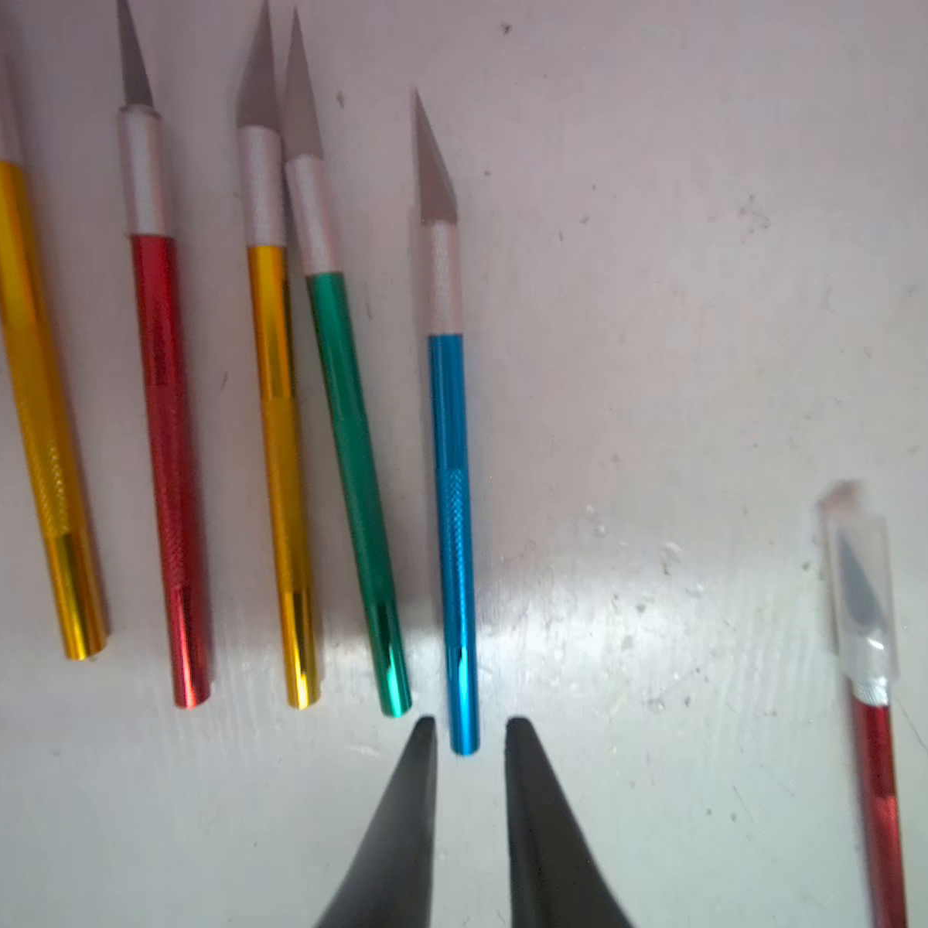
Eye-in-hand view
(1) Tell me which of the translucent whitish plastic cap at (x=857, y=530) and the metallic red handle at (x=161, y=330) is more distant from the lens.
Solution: I'd go with the translucent whitish plastic cap.
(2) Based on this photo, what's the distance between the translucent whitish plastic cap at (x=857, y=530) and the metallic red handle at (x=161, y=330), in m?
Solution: roughly 0.165 m
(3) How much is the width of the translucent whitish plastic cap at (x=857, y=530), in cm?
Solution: roughly 1.6 cm
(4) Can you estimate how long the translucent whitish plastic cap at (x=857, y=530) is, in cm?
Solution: Looks like 4.9 cm.
